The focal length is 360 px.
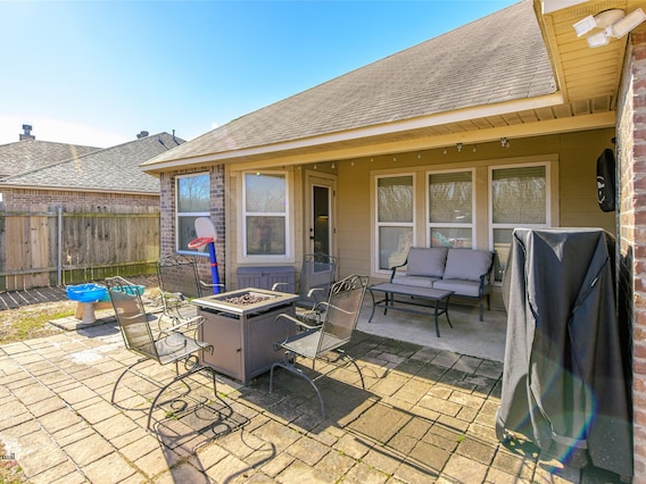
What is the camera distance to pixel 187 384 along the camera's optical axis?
3257mm

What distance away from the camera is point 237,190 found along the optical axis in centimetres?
672

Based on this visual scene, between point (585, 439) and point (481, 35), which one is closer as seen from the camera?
point (585, 439)

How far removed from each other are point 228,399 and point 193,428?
0.44m

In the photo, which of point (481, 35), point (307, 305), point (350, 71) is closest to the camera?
point (307, 305)

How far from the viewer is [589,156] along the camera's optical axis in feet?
16.9

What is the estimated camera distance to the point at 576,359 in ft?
6.70

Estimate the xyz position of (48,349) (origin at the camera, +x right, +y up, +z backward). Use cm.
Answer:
(-324, -127, -410)

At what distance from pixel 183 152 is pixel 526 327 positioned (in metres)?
6.85

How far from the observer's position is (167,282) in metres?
4.97

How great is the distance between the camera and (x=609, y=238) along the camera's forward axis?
8.57ft

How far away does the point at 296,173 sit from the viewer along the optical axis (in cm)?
682

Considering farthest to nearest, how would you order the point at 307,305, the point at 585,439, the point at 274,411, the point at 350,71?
the point at 350,71 → the point at 307,305 → the point at 274,411 → the point at 585,439

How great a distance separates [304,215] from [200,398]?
440 centimetres

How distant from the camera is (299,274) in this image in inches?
269

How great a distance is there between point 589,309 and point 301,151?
4410 millimetres

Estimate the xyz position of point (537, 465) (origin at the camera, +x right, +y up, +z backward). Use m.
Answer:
(1.32, -1.38, -2.23)

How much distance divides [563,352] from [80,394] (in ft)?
12.2

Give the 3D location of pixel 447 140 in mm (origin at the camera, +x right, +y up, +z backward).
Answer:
(1582, 1297, -4576)

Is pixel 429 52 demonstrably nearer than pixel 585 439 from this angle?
No

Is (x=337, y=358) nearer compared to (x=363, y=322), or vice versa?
(x=337, y=358)

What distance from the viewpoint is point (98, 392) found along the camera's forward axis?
3.08 meters

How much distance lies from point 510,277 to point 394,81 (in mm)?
4564
